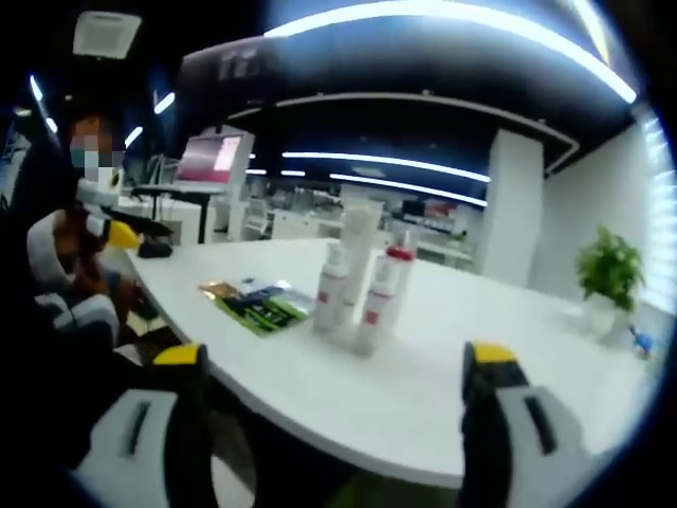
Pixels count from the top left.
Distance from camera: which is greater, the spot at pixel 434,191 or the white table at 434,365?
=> The spot at pixel 434,191.
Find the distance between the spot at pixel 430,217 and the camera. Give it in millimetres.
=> About 5139 millimetres.
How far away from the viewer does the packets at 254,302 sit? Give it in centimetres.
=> About 33.6 centimetres.
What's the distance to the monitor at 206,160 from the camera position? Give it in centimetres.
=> About 76.0 centimetres.
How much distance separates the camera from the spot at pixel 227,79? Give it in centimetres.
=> About 62.2 centimetres.
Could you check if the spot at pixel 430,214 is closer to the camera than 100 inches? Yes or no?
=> No.
